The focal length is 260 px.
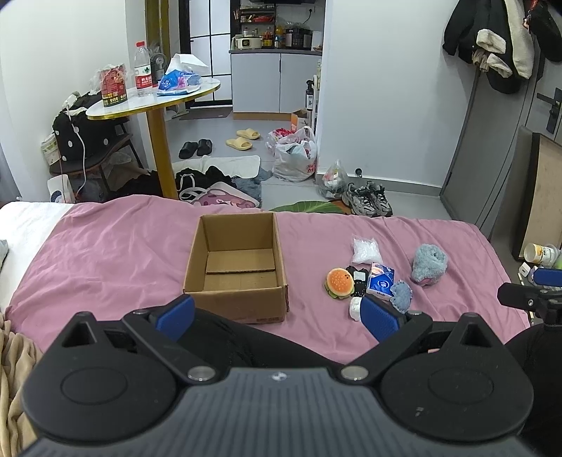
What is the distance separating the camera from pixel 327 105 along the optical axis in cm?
130.6

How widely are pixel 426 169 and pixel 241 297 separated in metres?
1.588

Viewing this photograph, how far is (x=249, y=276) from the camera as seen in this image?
500 millimetres

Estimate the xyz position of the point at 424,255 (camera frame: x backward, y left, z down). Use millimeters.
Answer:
(-466, -294, 40)

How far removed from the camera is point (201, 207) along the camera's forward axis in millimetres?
656

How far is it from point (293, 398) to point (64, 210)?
917 mm

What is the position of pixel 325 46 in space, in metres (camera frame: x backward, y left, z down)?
(-1.154, -0.263, -1.037)

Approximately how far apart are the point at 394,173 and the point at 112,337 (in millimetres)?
1710

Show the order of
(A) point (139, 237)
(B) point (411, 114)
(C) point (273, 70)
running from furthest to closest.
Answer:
(C) point (273, 70)
(B) point (411, 114)
(A) point (139, 237)

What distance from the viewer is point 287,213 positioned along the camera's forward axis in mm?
644

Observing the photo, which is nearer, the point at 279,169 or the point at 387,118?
the point at 387,118

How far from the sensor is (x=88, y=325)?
73 mm

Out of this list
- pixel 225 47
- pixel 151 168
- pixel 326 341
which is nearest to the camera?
pixel 326 341

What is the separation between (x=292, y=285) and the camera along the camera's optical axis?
0.489 metres

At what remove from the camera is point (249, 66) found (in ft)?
6.875

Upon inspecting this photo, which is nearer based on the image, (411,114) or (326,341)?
(326,341)

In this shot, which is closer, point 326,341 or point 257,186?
point 326,341

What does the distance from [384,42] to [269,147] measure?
106.0 cm

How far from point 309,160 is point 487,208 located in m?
1.070

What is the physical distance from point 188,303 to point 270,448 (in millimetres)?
97

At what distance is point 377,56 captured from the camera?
1.068 m

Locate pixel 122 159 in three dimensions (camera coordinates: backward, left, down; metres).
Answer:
(-1.397, 0.988, -0.480)

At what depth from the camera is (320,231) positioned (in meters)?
0.601
